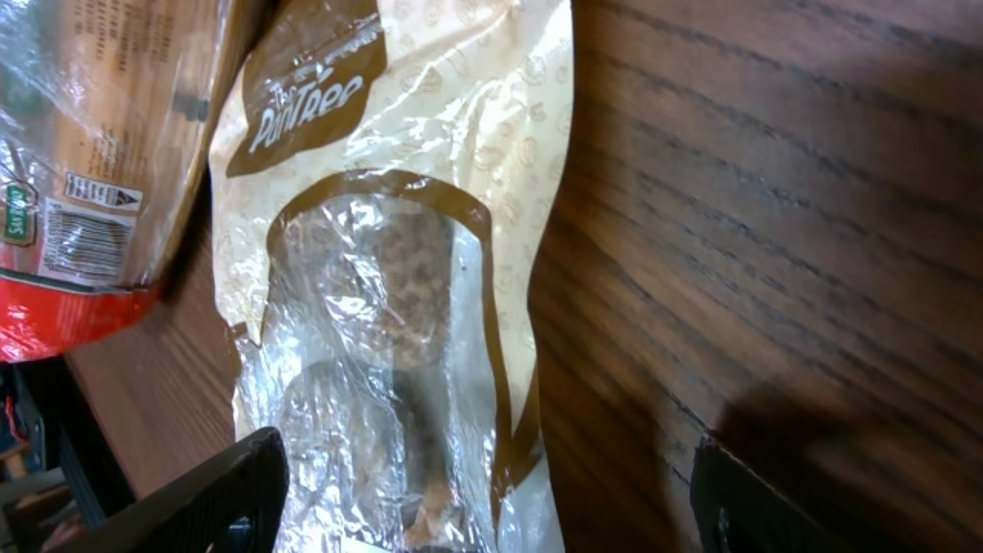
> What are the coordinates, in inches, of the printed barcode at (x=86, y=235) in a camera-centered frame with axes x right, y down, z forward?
[-6.2, -0.6, 7.7]
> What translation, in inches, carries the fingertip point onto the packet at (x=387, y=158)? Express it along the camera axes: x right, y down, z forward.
[-0.8, -2.4, 0.5]
